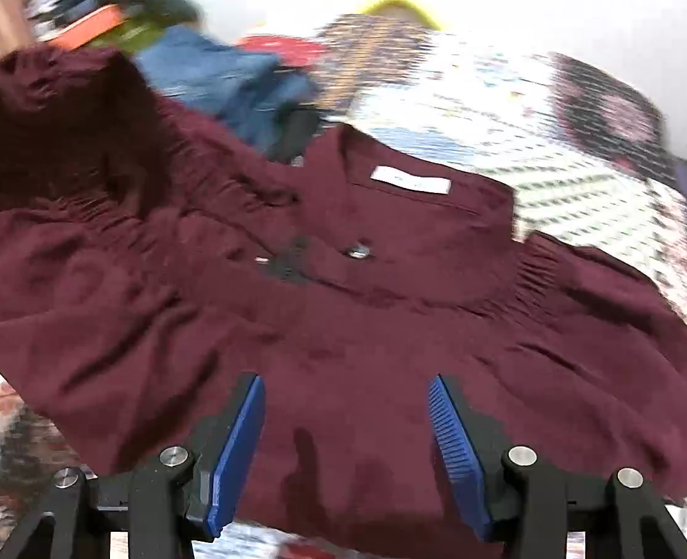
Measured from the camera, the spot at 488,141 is 17 in away.
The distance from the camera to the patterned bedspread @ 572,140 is 18 in.
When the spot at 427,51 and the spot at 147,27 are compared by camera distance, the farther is the spot at 147,27.
